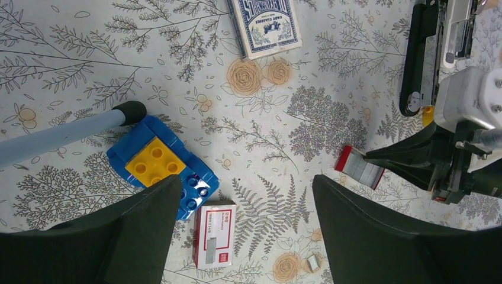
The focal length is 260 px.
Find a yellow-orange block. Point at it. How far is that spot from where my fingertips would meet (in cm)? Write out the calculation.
Where the fingertips would meet: at (248, 176), depth ≈ 14.9 cm
Yellow-orange block: at (155, 163), depth ≈ 19.0 cm
Forward = object depth - fingertip depth = 19.0 - 14.9 = 4.1 cm
Right of the fingertips ≈ -7.0 cm
Down from the fingertips ≈ -0.5 cm
Total distance = √(forward² + right² + down²) = √(4.1² + (-7.0)² + (-0.5)²) = 8.1 cm
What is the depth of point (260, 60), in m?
0.273
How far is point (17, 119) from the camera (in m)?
0.201
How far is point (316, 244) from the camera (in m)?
0.334
